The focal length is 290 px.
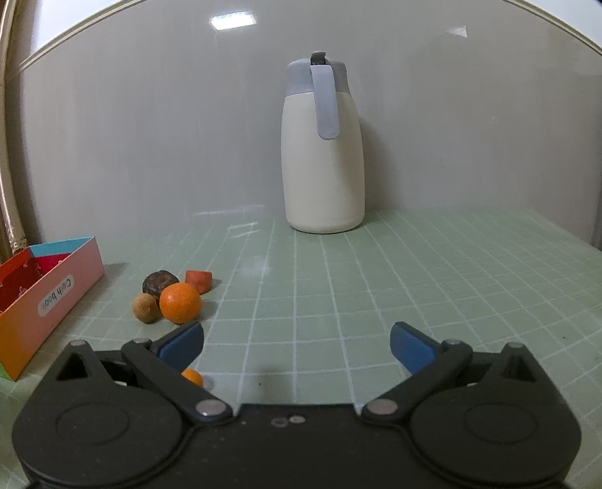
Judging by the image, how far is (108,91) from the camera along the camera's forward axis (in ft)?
1.519

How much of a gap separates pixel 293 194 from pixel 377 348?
28.2 centimetres

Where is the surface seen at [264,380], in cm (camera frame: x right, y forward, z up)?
(-2.4, 18.1, -9.2)

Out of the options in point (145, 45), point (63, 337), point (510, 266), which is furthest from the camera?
point (145, 45)

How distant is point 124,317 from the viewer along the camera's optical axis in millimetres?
255

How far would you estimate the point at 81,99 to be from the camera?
1.521 feet

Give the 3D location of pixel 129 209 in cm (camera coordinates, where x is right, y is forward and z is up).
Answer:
(-37.7, 55.7, 8.0)

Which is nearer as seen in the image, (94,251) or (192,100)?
(94,251)

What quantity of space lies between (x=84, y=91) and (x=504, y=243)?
0.878 m

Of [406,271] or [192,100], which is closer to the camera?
[406,271]

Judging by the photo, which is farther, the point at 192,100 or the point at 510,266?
the point at 192,100

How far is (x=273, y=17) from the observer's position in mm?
422

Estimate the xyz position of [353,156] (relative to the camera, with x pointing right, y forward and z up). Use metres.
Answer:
(0.075, 0.399, 0.126)

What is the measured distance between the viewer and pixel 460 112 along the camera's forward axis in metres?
0.474

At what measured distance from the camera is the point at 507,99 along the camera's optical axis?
45.3 cm

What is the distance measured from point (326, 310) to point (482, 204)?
0.491 meters

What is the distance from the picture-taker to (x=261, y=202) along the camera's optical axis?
550 mm

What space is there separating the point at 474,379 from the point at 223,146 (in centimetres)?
53.5

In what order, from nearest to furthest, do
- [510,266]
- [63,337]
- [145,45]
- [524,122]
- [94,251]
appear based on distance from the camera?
[63,337], [510,266], [94,251], [145,45], [524,122]

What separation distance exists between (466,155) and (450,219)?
163mm

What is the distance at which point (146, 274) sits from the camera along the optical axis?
0.346 metres

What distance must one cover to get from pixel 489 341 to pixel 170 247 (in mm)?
444

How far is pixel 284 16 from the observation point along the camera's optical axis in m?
0.421
